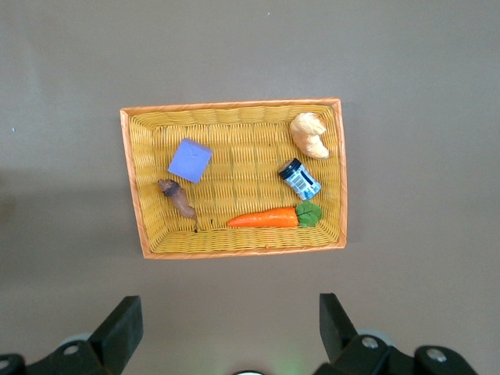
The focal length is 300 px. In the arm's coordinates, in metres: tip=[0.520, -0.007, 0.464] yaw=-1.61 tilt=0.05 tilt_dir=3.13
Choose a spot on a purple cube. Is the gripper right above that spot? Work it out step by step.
Purple cube: pixel (191, 158)
Spot straight below the gripper: (243, 180)
Offset right in the image ≈ -0.092 m
Offset up in the image ≈ 0.051 m
Image right, in the arm's axes = (cos(yaw), sin(yaw)) = (cos(-1.61), sin(-1.61)) = (-0.039, -0.999)
Image up, in the arm's axes = (-sin(yaw), cos(yaw)) = (0.999, -0.039)
Move = offset right × image right + offset up × image up = -0.092 × (-0.039, -0.999) + 0.051 × (0.999, -0.039) = (0.055, 0.090) m
Goal = tip + move = (0.520, -0.007) + (0.055, 0.090) = (0.575, 0.083) m
Length of the move = √(0.055² + 0.090²) = 0.105 m
Lined up (within 0.02 m)? 0.105 ≥ 0.02, so no
